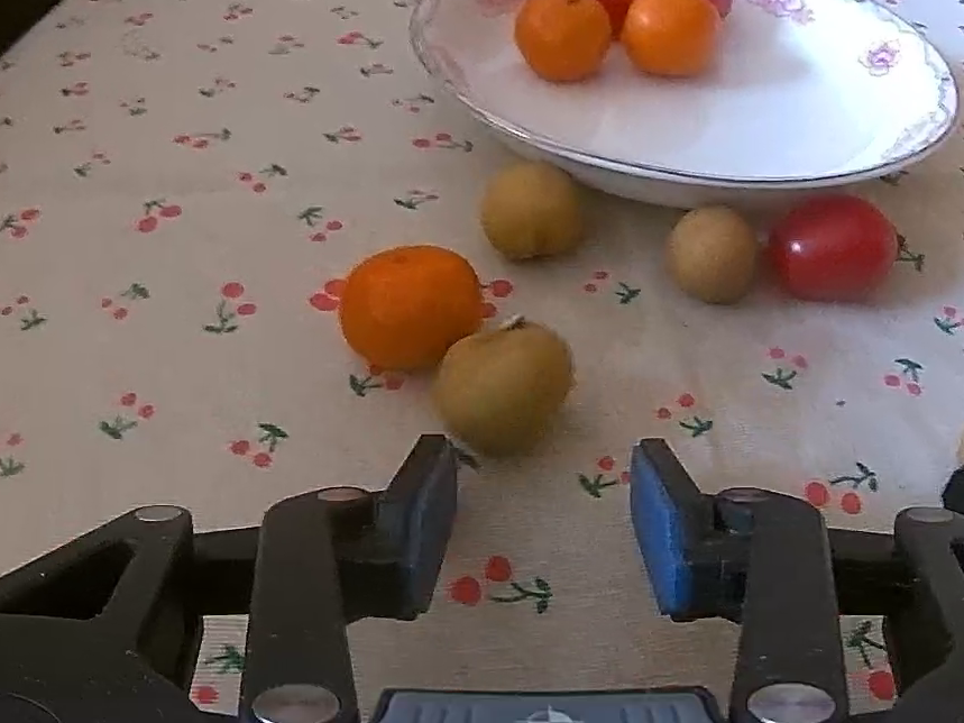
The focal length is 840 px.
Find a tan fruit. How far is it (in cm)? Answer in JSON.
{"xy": [504, 384], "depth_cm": 16.7}
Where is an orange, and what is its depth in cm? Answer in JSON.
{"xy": [411, 302], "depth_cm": 18.3}
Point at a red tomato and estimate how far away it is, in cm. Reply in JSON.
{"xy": [834, 247], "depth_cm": 21.2}
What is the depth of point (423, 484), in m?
0.118
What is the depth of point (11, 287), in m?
0.201
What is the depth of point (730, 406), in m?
0.195
